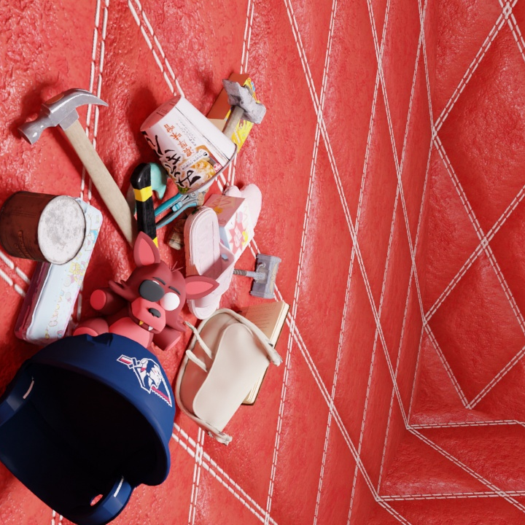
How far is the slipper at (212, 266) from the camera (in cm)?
123.3
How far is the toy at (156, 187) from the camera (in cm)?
109.5
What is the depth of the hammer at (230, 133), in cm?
120.0
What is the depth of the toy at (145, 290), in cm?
102.7
